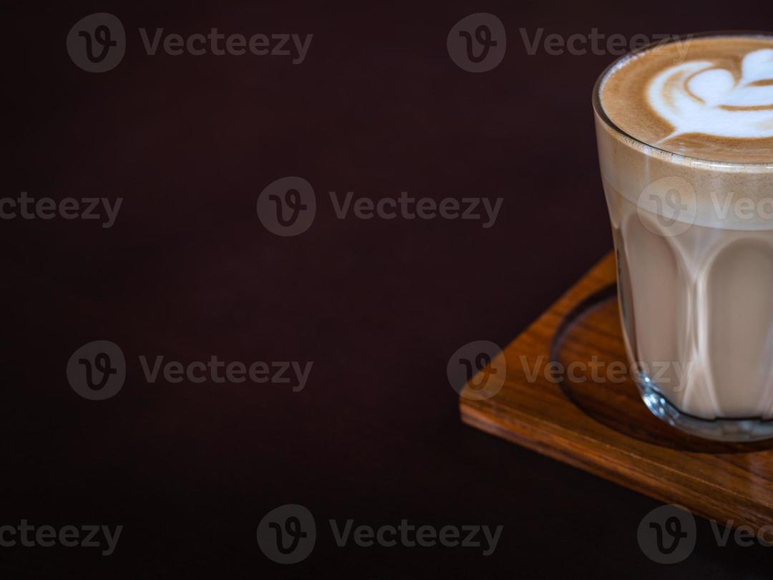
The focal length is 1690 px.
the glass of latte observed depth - 45.8 centimeters
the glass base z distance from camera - 50.7 centimeters
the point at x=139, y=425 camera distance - 51.5 centimeters
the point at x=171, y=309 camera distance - 56.9 centimeters
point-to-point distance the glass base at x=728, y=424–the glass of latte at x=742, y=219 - 7.8 centimeters
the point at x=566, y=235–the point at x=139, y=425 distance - 17.4 centimeters
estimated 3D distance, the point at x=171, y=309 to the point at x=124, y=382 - 4.1 centimeters
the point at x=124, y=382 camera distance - 53.4 centimeters
